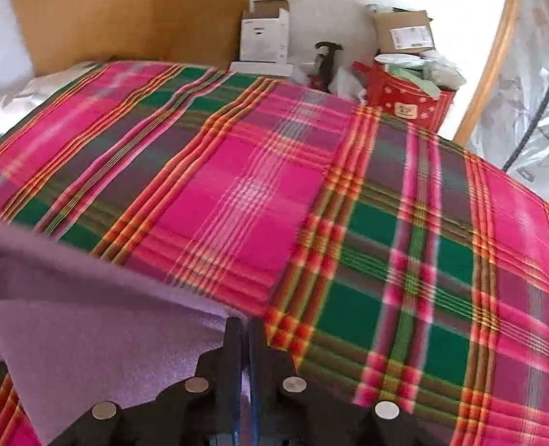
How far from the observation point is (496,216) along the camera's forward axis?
9.57 inches

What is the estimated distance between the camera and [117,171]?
0.782 ft

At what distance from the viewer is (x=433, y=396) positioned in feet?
0.47

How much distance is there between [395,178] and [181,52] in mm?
814

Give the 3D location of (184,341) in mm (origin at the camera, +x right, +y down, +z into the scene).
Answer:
(-47, 63, 145)

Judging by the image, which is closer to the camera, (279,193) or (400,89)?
(279,193)

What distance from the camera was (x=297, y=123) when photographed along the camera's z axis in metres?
0.29

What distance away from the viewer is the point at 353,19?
2.996 feet

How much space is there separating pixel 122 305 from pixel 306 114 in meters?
0.26

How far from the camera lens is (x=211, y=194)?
8.87 inches

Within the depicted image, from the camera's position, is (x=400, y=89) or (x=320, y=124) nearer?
(x=320, y=124)

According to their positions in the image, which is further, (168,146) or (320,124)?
(320,124)

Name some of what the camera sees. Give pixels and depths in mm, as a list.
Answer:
- red basket (404, 97): 813 mm
- garment (79, 344): 132 mm
- plaid cover (394, 247): 209 mm

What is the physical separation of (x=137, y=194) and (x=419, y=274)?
0.742 ft

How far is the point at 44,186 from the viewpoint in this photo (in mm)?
225

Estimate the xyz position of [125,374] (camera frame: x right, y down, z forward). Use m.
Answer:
(-0.078, 0.080, 0.128)

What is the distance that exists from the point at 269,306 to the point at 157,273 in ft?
0.25

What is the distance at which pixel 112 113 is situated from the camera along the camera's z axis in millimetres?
303
